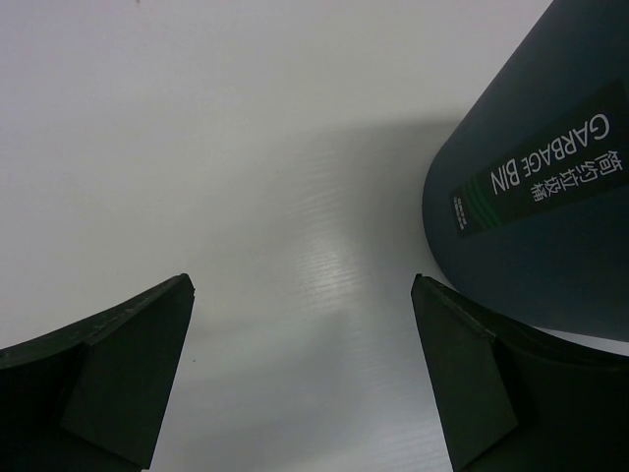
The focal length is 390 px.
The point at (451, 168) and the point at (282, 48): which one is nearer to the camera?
That's the point at (451, 168).
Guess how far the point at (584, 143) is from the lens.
11.5 centimeters, roughly.
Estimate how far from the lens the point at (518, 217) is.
Somewhere near 15.8 centimeters.
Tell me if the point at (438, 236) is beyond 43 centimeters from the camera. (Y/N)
N
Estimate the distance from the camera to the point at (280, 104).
Close to 28.2 centimeters.
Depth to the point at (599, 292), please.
Roughly 13.5 centimeters.
